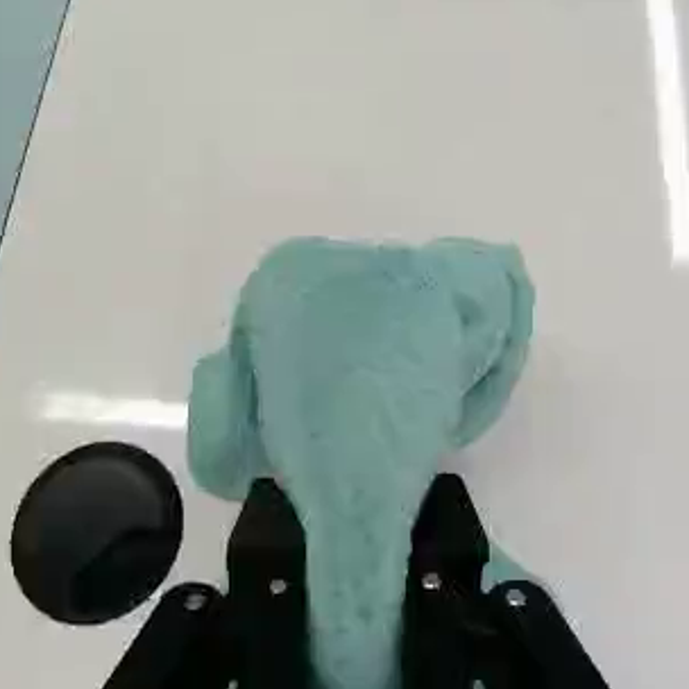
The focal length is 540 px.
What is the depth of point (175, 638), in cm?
11.5
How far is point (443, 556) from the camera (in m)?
0.126
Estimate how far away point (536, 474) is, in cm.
27.1
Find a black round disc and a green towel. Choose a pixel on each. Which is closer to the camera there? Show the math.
Black round disc: at (98, 520), depth: about 27.7 cm
Green towel: at (341, 322), depth: about 14.7 cm
Compare the depths: 14.7 < 27.7
Closer to the camera: green towel
